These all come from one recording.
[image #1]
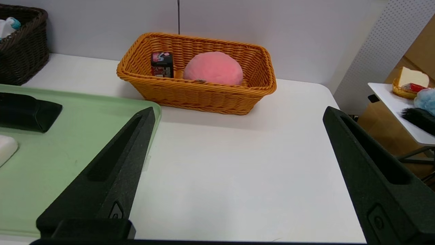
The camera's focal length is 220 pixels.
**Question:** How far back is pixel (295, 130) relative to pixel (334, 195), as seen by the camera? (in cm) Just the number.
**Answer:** 10.4

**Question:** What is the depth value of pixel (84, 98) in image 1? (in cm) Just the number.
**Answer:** 45.0

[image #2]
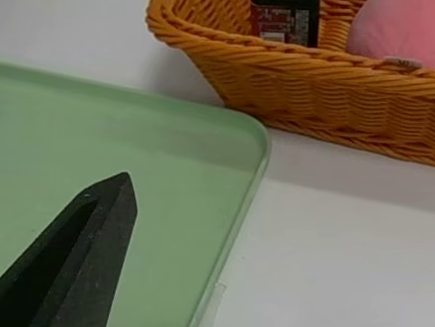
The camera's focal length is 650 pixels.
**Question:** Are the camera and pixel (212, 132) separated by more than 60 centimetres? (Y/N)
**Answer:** N

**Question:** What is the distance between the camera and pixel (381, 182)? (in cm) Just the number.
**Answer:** 39.9

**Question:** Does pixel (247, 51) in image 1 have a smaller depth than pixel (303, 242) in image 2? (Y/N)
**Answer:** N

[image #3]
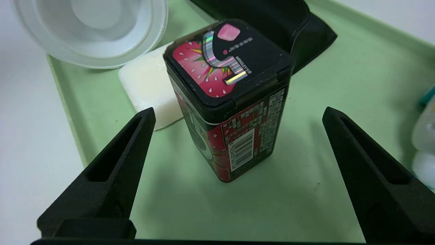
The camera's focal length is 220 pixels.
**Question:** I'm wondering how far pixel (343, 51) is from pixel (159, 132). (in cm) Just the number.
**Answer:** 17.8

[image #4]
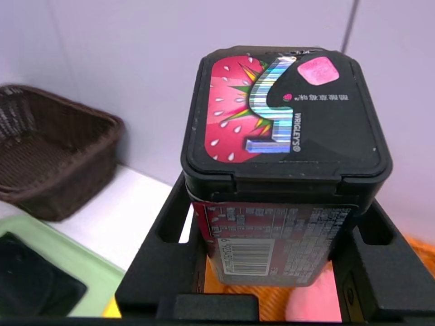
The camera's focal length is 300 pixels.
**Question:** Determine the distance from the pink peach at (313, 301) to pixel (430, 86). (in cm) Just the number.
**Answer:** 21.4

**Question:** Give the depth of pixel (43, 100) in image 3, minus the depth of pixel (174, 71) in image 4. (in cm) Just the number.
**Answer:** -17.7

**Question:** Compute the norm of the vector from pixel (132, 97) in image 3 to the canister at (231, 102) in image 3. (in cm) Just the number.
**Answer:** 10.1

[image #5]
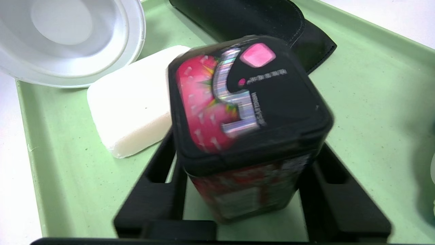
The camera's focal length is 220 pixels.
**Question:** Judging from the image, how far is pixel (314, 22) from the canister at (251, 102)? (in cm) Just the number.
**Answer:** 18.1

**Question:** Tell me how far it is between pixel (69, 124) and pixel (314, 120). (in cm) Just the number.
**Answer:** 17.5

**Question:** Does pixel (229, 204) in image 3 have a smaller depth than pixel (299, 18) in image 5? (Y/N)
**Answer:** Y

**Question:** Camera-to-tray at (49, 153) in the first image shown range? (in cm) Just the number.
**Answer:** 35.1

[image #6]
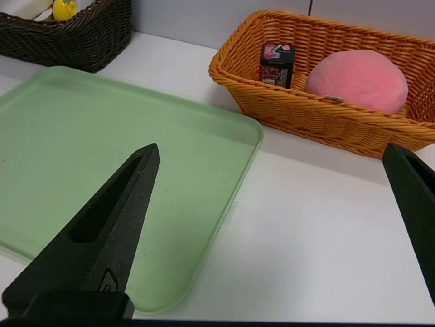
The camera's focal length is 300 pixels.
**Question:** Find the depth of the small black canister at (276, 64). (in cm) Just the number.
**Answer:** 34.2

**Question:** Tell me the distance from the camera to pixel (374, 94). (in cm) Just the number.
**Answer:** 30.6

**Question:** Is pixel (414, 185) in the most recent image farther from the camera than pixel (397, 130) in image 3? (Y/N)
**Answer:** N

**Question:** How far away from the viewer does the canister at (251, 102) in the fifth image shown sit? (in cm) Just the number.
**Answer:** 7.5

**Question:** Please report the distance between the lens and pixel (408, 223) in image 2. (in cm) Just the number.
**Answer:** 37.4

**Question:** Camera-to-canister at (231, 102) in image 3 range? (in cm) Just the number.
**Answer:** 8.0

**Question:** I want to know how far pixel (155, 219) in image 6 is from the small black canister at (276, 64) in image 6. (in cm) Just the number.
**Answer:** 22.3

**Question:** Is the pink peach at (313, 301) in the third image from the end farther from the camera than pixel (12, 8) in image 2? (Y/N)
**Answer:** N

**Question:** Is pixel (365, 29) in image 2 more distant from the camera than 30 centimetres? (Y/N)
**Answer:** Y

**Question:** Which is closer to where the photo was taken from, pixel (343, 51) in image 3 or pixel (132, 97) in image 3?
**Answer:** pixel (132, 97) in image 3

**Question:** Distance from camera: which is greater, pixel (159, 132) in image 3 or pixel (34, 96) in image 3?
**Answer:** pixel (34, 96) in image 3

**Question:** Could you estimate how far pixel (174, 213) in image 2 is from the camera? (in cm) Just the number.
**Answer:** 38.6

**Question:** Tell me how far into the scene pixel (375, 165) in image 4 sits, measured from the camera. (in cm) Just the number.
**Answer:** 6.2

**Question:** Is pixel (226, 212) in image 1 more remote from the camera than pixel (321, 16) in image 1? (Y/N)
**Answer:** N

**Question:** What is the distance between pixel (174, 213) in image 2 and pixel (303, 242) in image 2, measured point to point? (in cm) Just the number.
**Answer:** 7.8

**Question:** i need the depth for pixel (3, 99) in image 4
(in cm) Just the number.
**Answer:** 56.7

